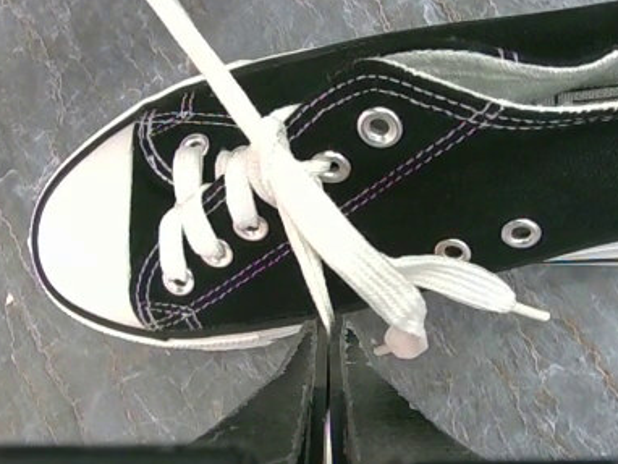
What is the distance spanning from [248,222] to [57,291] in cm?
8.4

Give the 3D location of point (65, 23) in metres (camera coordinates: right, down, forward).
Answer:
(-0.100, -0.085, 0.267)

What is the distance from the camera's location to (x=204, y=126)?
19.4 centimetres

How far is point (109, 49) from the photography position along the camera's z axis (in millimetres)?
257

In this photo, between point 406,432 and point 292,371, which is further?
point 292,371

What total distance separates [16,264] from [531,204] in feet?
0.725

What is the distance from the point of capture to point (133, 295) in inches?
7.66

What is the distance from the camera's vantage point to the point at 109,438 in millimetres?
252

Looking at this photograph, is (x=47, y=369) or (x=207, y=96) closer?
(x=207, y=96)

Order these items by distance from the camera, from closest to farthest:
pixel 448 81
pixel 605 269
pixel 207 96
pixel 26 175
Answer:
pixel 448 81, pixel 605 269, pixel 207 96, pixel 26 175

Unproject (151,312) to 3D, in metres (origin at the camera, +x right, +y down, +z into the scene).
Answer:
(-0.048, 0.025, 0.193)

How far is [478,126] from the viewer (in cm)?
13.1

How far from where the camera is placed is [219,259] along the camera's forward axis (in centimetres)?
17.7

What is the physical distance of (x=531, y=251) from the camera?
15.0 cm

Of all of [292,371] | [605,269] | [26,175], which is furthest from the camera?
[26,175]

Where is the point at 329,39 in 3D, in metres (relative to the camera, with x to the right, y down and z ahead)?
(0.007, -0.065, 0.216)

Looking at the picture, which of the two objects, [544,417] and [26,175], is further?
[26,175]

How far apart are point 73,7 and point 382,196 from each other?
183mm

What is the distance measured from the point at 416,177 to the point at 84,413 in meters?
0.184

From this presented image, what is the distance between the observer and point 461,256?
15.3cm

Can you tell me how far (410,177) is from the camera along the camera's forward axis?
14.2cm

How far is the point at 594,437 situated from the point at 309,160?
11.6 cm

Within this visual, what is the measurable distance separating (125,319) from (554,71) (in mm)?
143
